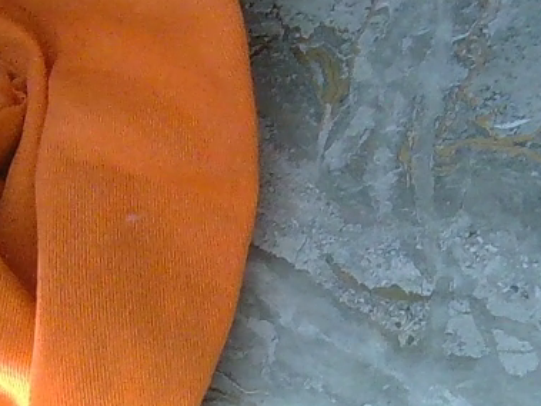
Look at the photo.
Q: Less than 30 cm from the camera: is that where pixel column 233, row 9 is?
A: Yes
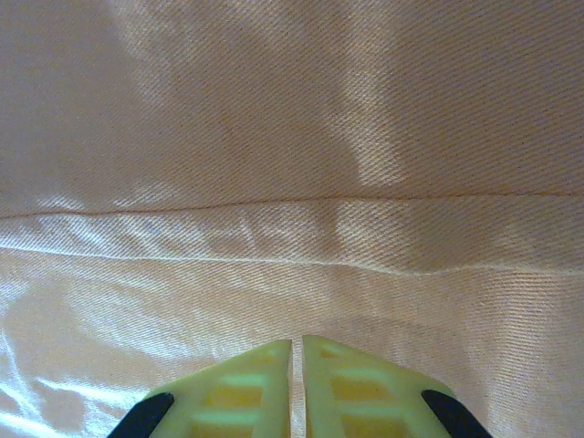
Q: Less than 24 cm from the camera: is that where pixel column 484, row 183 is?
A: Yes
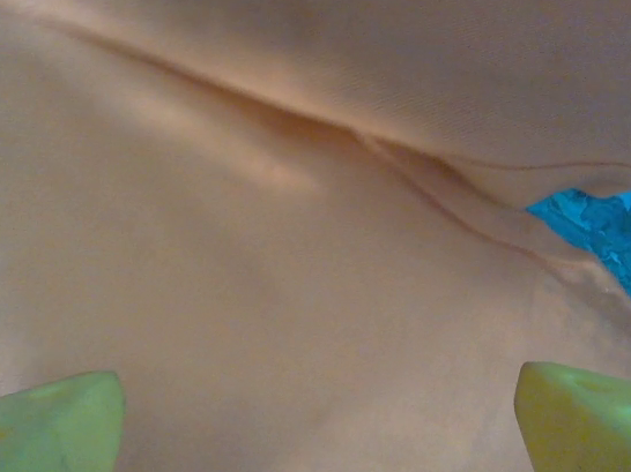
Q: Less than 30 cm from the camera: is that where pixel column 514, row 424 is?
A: Yes
